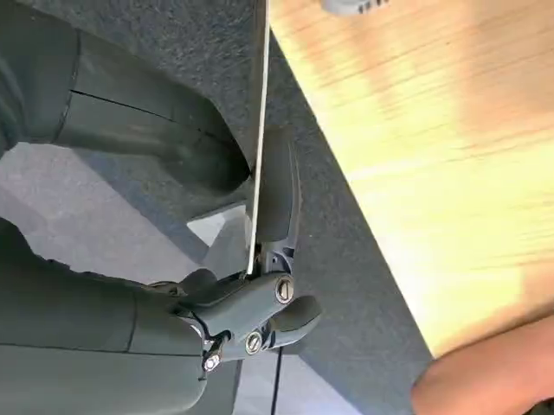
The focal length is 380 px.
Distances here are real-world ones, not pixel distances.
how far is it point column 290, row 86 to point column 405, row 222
I'd say 83.3 centimeters.
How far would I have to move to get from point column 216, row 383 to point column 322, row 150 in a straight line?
Best guess: 79.0 centimeters.
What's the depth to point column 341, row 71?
Looks like 21.0 centimeters.
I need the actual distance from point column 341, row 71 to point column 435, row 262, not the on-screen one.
19.7 centimeters or so.
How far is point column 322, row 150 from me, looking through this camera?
Approximately 120.3 centimeters.
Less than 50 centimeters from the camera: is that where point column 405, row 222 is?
Yes.
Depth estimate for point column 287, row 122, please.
Roughly 113.8 centimeters from the viewpoint.
